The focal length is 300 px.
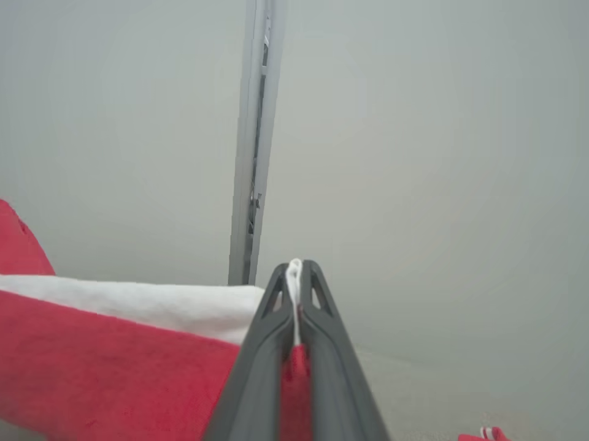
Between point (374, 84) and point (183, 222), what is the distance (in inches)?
20.22

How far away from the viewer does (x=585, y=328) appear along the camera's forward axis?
0.531 meters

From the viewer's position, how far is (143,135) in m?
0.716

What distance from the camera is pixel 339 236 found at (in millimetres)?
645

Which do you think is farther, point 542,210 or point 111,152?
point 111,152

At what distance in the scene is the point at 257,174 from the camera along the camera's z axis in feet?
2.203

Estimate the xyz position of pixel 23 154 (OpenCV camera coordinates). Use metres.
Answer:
(-0.756, -0.185, 0.836)

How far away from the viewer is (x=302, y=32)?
582mm

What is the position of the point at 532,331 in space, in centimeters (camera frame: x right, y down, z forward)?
(46.3, 21.4, 56.2)

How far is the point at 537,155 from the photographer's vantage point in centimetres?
51.1

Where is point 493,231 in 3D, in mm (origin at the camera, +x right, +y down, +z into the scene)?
(366, 20, 553)

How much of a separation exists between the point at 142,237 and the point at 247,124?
407 mm

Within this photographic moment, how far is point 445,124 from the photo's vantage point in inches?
21.43

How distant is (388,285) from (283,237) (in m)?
0.251

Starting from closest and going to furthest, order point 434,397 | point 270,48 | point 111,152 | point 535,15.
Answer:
point 434,397 → point 535,15 → point 270,48 → point 111,152

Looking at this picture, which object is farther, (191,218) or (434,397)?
(191,218)

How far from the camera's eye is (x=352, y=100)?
583 millimetres

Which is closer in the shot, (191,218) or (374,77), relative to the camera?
(374,77)

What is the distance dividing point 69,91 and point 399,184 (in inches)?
31.76

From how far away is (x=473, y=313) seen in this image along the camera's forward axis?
0.592 meters

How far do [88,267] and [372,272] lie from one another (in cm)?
80.2

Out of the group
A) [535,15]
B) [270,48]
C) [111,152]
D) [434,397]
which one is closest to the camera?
[434,397]

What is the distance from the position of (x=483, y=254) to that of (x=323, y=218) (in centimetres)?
31.4
